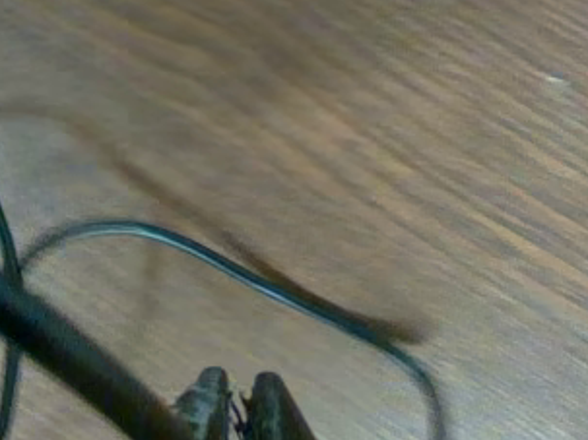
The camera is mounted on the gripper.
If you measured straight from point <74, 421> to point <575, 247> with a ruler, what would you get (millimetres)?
Approx. 140 millimetres.
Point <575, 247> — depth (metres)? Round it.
Approx. 0.16 metres.
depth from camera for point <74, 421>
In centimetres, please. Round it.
Approx. 17 centimetres.
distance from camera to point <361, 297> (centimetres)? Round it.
Approx. 17 centimetres.
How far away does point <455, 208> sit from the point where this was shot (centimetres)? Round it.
Approx. 16 centimetres.
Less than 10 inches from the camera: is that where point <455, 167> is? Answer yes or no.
Yes.
